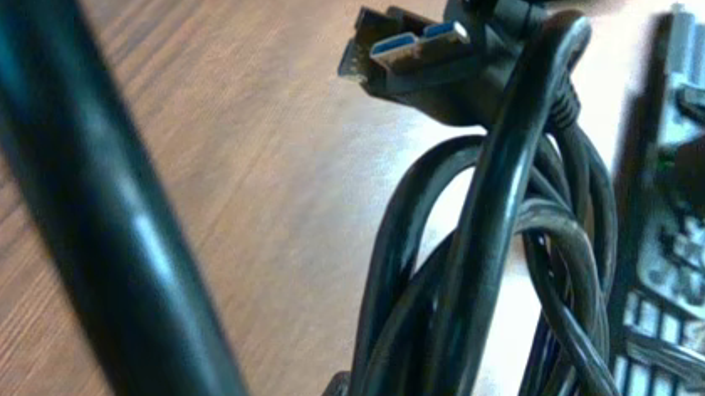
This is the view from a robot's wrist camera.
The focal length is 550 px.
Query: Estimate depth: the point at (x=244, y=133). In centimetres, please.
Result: 31.5 cm
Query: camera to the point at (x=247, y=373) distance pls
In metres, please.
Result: 0.272 m
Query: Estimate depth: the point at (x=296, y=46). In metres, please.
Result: 0.346 m
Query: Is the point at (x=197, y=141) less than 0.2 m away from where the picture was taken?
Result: No
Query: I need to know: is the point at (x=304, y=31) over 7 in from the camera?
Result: Yes
